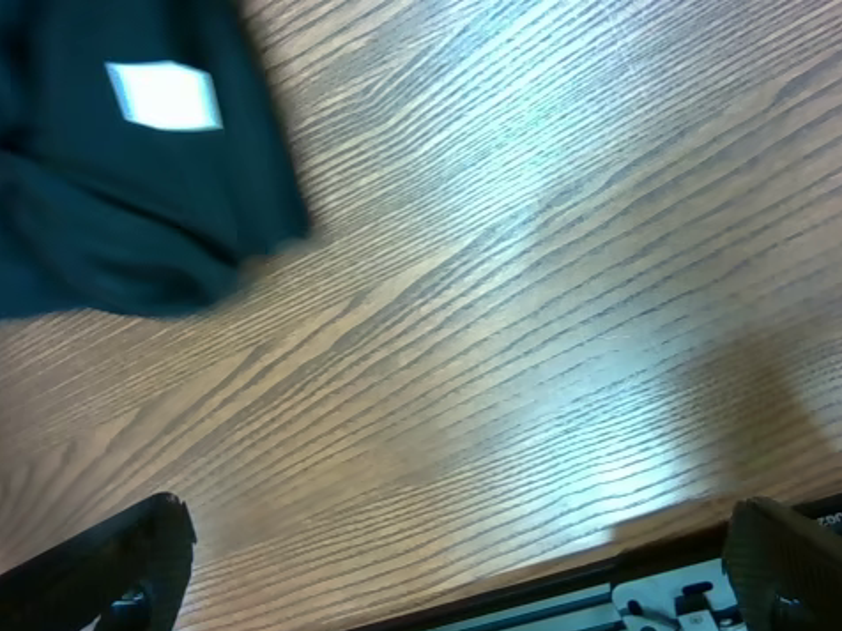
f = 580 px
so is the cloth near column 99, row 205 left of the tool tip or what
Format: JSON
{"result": true}
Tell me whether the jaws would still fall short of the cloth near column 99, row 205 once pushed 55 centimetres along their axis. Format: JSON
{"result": false}
